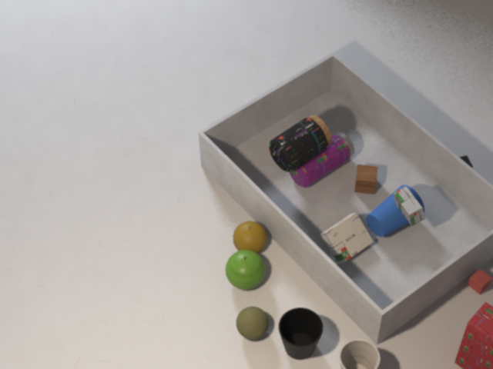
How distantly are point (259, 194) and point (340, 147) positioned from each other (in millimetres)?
254

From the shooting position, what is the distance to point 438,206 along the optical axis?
7.153 ft

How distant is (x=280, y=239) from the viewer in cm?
210.0

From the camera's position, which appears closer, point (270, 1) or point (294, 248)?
point (294, 248)

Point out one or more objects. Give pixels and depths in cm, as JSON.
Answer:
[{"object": "jar", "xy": [324, 161], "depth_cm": 218.6}]

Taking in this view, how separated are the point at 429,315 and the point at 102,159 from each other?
83.4 cm

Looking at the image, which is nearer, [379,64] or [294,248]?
[294,248]

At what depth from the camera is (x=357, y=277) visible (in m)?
2.068

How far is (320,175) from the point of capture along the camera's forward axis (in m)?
2.191

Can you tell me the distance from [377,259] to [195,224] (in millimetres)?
410

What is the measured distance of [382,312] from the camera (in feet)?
6.173

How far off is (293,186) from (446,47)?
605mm

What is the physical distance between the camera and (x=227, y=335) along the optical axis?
6.534ft

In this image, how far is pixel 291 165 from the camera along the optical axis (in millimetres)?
2112

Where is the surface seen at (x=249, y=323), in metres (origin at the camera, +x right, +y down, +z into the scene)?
(0.005, 0.277, 1.938)

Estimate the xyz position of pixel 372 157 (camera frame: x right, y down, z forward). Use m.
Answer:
(0.294, -0.064, 2.270)

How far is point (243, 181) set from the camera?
2.101 m

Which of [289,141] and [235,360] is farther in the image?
[289,141]
